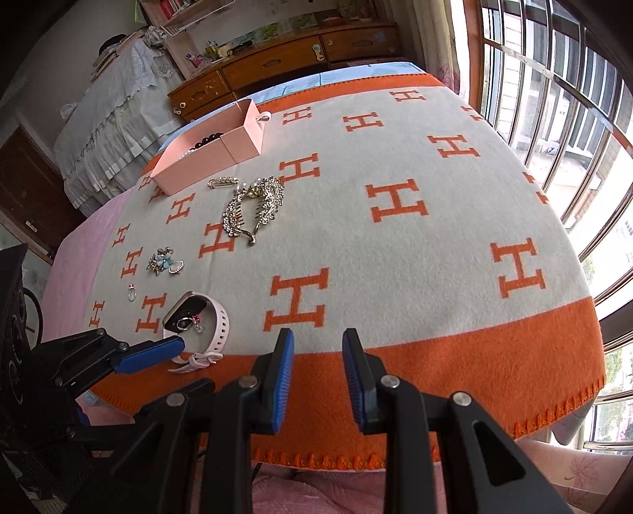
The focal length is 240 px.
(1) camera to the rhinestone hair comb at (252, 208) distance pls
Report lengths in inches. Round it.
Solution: 9 in
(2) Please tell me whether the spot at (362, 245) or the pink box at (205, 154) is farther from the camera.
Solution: the pink box at (205, 154)
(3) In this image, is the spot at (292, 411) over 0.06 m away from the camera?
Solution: yes
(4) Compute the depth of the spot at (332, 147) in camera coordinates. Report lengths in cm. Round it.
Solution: 25 cm
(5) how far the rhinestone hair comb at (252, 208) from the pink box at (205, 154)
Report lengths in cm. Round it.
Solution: 13 cm
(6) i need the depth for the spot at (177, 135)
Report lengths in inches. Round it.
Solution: 19 in
